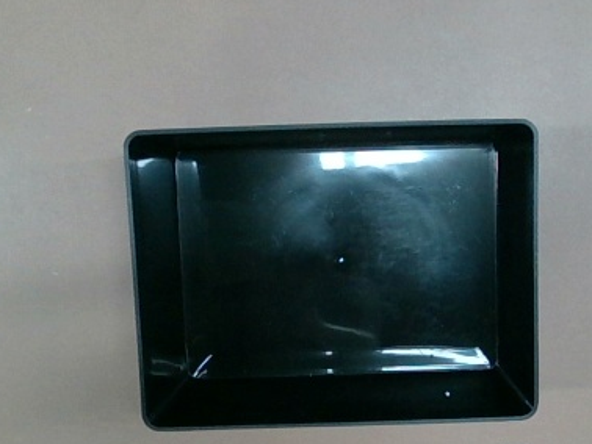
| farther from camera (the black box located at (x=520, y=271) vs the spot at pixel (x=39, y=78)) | the spot at pixel (x=39, y=78) |
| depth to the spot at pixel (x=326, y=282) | 0.584 meters |
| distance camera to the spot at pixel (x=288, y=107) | 0.578 meters |
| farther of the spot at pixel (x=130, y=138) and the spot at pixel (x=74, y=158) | the spot at pixel (x=74, y=158) |
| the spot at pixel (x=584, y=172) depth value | 0.550 meters |
